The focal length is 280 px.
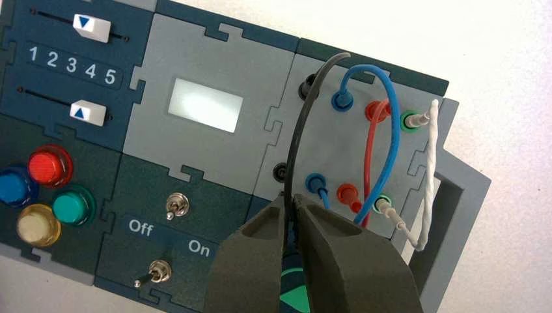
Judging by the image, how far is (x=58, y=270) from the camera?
0.697 feet

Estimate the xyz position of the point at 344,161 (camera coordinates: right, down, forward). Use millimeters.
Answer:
(47, 4, 184)

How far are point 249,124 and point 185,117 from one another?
45 mm

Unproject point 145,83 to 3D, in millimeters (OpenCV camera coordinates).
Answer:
(-89, -50, 190)

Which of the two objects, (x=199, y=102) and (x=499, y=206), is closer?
(x=199, y=102)

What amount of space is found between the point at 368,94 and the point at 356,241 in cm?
12.0

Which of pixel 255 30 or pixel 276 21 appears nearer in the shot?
pixel 255 30

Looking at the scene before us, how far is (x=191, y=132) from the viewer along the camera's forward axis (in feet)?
0.63

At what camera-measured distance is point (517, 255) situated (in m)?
0.26

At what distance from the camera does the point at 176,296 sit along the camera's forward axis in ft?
0.68

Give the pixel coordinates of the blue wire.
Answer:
(394, 141)

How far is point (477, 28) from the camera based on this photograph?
0.801ft

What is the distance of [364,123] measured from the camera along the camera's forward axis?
0.18 m

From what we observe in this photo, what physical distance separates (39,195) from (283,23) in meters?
0.24

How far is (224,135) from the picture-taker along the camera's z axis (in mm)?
190

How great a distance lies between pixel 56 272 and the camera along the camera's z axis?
213 millimetres

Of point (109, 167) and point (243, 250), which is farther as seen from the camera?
point (109, 167)

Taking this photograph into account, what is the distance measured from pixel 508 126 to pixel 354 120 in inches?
7.01

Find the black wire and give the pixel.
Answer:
[297,134]
